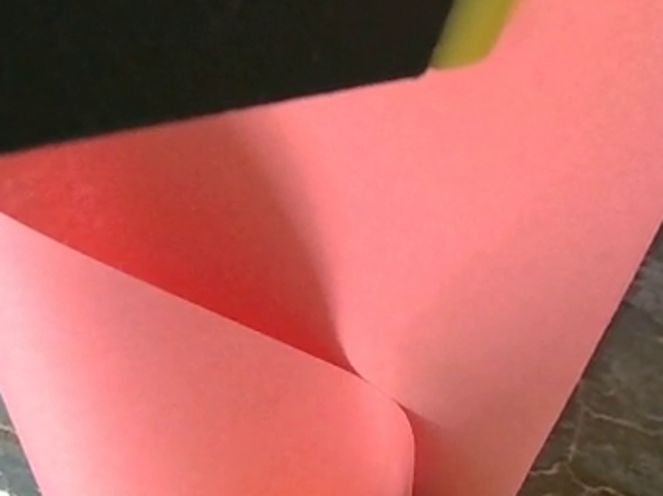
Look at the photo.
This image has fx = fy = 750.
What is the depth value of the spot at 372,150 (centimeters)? Looks like 8.8 centimeters.
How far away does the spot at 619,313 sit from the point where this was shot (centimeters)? Estimated at 7.9 centimeters.
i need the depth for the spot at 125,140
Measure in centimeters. About 10.2 centimeters.
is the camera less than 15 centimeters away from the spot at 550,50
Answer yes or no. yes
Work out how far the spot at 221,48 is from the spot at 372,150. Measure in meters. That's roughly 0.050 meters.
